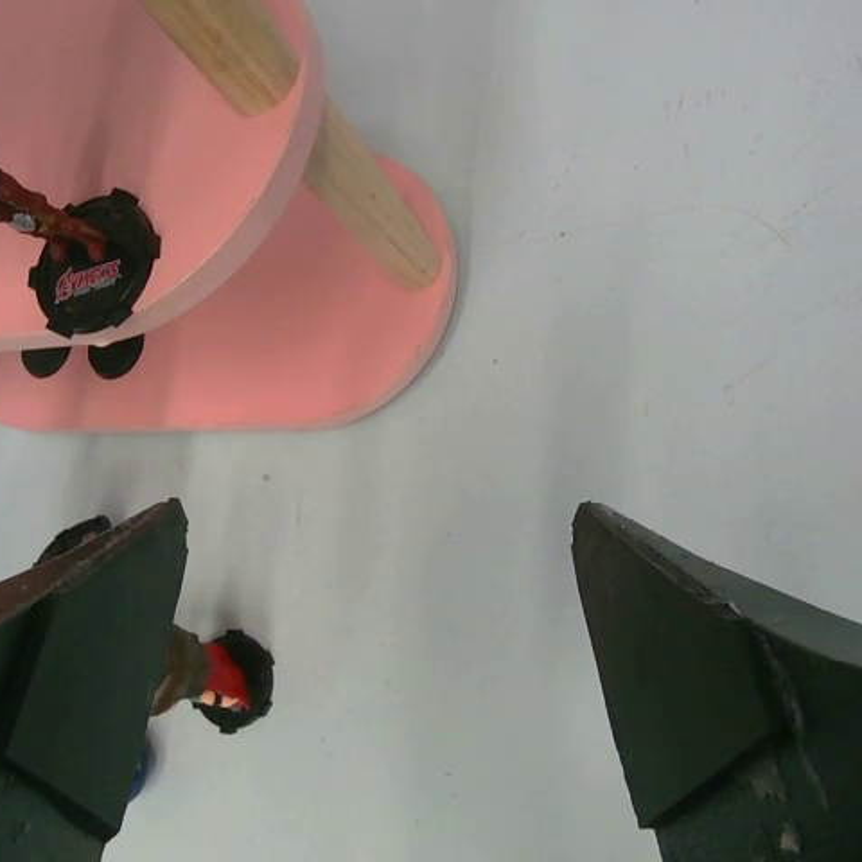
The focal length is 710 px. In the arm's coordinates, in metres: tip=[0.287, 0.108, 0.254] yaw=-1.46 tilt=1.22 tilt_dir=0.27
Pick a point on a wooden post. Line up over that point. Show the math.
Wooden post: pixel (234, 40)
Spot straight below the gripper: (568, 593)
Gap right in the picture ≈ -0.054 m
Gap up in the picture ≈ 0.159 m
Picture right, in the arm's axes = (cos(yaw), sin(yaw)) = (cos(-1.46), sin(-1.46)) = (0.111, -0.994)
Picture up, in the arm's axes = (-sin(yaw), cos(yaw)) = (0.994, 0.111)
Move = gap right * picture right + gap up * picture up = -0.054 * (0.111, -0.994) + 0.159 * (0.994, 0.111) = (0.152, 0.071) m
Goal = tip + move = (0.287, 0.108) + (0.152, 0.071) = (0.439, 0.179) m
Length of the move = sqrt(0.152^2 + 0.071^2) = 0.168 m
Lined up before the move (within 0.02 m)? 0.168 >= 0.02, so no
